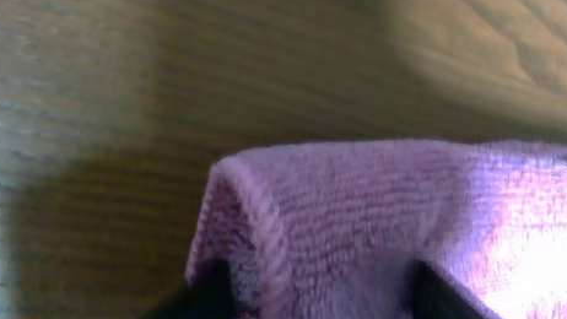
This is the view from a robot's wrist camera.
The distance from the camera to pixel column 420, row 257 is 9.5 cm.
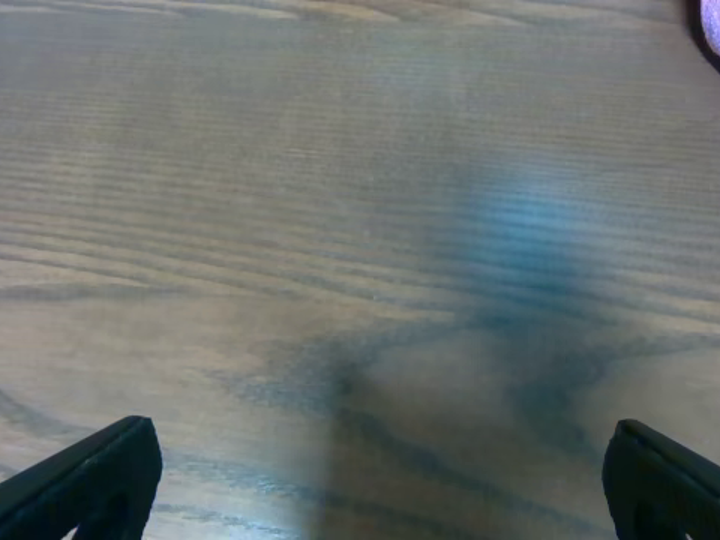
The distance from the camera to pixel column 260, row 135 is 25.4 cm.
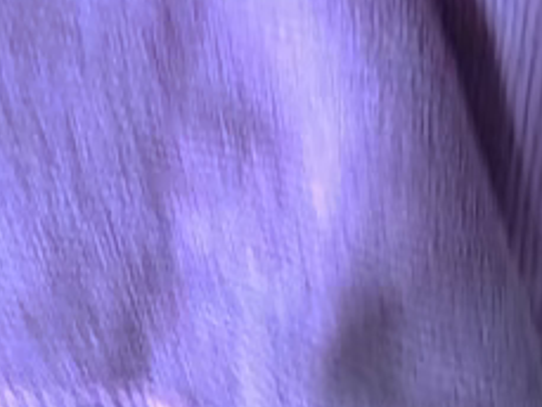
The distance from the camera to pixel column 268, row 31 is 12.7 cm.
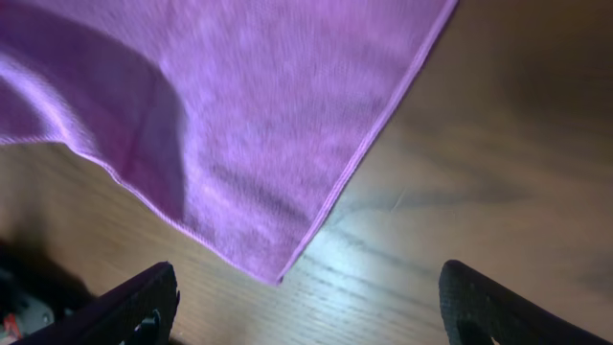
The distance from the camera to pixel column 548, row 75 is 14.2 cm.
